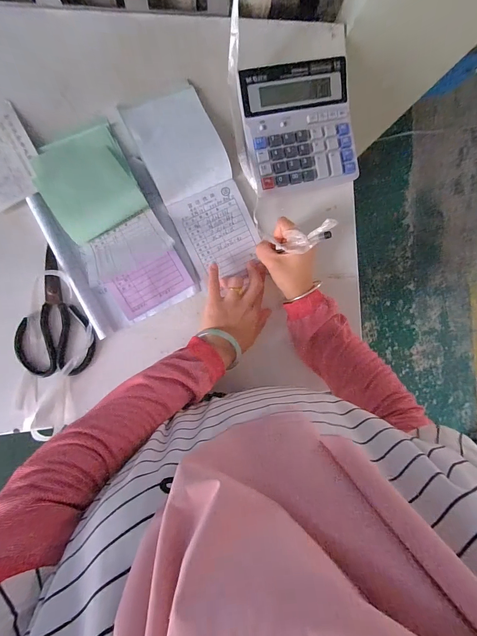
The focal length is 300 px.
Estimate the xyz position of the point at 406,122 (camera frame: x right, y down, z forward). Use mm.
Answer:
(747, -871, 1321)

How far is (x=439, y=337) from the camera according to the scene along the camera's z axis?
143.2 centimetres

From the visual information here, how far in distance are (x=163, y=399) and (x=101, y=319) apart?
160 mm

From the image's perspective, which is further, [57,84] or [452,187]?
[452,187]

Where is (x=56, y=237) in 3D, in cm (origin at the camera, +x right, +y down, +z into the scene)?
(-24.0, -10.6, 39.1)

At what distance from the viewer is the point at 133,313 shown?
16.46 inches

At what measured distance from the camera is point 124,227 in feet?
1.33

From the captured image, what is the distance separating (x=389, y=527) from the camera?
0.463 ft

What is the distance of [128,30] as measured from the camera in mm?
381

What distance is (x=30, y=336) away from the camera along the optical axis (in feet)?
1.32

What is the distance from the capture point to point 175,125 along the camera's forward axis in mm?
406

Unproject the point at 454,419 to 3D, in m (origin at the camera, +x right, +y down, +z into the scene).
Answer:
(1.052, 0.491, 1.442)

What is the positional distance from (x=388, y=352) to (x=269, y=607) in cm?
147.6

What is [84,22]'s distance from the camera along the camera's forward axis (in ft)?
1.21

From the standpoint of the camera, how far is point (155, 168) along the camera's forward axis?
40.6 centimetres

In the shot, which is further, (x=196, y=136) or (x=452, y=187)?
(x=452, y=187)

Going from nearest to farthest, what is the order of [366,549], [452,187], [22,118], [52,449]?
[366,549] → [52,449] → [22,118] → [452,187]

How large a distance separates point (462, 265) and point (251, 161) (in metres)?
1.50

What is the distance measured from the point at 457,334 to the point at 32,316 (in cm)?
170.7

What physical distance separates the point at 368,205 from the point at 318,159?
104.2 cm

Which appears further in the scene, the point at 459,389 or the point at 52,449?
the point at 459,389

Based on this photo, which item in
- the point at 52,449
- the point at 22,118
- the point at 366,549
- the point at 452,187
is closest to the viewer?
the point at 366,549

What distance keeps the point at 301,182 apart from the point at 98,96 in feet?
0.99
